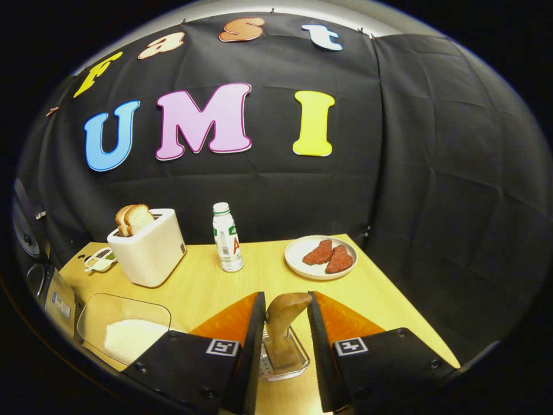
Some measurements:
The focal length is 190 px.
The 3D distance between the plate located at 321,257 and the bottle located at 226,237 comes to 10 inches.
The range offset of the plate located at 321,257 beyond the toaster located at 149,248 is 5 inches.
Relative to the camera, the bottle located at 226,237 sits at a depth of 17 inches.
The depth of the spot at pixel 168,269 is 17 inches.
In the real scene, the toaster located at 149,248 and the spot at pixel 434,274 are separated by 41 inches, point to point.
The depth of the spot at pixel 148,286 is 14 inches.
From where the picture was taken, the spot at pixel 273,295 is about 14 inches away.
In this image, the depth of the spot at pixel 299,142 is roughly 26 inches.
